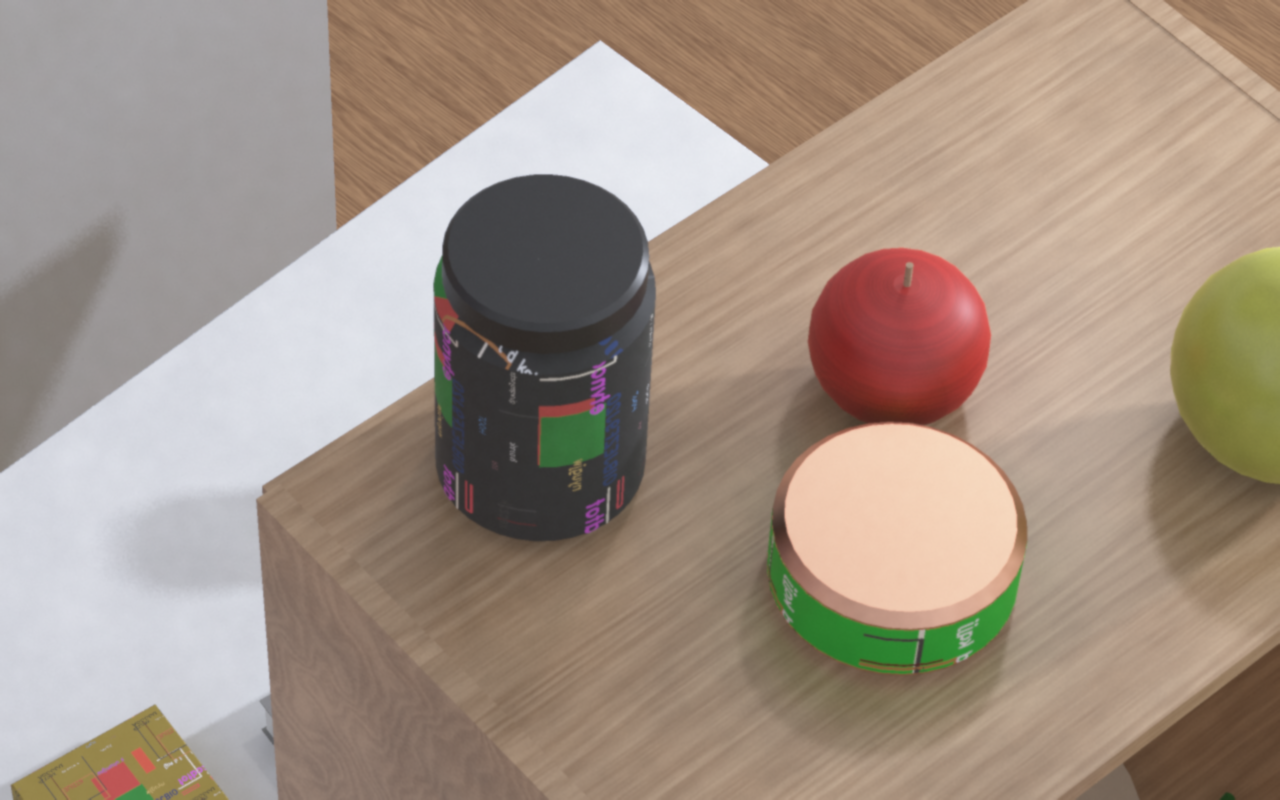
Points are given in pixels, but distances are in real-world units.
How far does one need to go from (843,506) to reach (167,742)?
0.631 m

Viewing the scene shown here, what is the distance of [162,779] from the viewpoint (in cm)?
178.2

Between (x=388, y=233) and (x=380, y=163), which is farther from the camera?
(x=380, y=163)

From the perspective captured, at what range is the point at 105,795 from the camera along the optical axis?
1.776 metres

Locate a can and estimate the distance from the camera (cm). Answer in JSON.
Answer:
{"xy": [896, 548], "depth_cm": 124.0}

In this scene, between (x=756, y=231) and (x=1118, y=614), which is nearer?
(x=1118, y=614)

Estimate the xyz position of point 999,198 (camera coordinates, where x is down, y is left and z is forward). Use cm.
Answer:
(-7.4, -13.2, 138.3)

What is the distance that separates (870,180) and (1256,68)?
79.44 inches

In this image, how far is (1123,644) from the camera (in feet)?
4.142

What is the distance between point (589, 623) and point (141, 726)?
58.9 cm

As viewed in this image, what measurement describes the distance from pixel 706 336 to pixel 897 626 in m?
0.160

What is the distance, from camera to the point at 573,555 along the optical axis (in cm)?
127.7

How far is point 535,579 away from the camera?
127.0 cm

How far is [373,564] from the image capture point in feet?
4.172

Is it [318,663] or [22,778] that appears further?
[22,778]

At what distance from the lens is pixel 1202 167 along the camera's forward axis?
1.396 m

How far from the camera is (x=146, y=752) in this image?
1.791m

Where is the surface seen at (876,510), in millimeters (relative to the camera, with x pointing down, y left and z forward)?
(37, -78, 1250)
